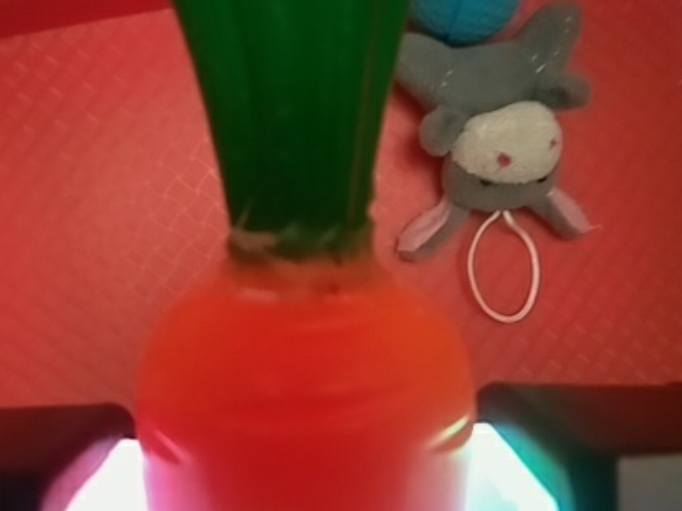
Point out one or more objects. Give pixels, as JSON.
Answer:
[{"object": "dark green stem", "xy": [285, 37]}]

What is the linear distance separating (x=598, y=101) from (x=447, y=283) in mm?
90

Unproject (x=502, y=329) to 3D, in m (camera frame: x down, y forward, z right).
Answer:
(0.028, 0.208, 0.060)

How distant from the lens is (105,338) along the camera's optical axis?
188mm

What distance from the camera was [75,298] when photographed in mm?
186

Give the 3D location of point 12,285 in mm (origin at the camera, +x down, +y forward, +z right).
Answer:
(11, 183, -117)

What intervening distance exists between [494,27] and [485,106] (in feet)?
0.09

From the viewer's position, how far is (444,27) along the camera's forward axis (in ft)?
0.57

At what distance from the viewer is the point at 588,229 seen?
0.667 ft

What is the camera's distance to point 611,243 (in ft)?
0.70

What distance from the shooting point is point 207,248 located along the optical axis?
0.630 ft

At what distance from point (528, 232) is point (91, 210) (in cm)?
15.9

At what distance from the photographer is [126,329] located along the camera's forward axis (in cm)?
18.9

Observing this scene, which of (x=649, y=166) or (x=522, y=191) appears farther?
(x=649, y=166)

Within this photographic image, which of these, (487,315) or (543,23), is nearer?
(543,23)

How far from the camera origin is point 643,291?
21.6 cm
